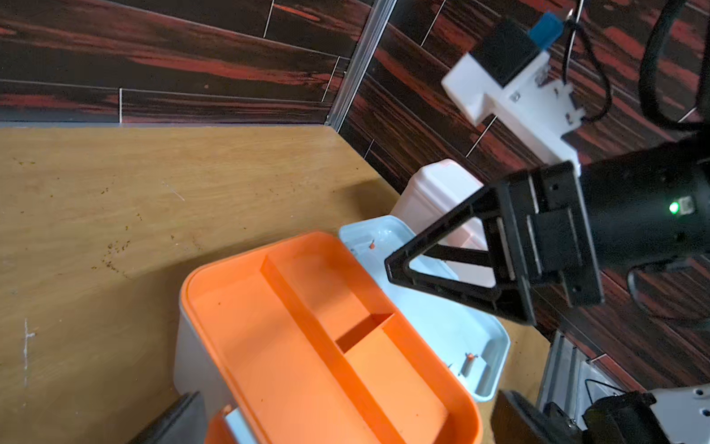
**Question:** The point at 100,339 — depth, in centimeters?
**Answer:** About 26.3 centimeters

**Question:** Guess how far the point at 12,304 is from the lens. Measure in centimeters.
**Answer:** About 25.0 centimeters

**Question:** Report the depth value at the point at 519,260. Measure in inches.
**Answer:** About 6.6 inches

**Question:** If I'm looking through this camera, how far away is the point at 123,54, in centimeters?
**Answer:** About 42.8 centimeters

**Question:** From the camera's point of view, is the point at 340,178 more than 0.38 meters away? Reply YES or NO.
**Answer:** YES

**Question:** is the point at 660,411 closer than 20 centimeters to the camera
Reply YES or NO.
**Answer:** NO

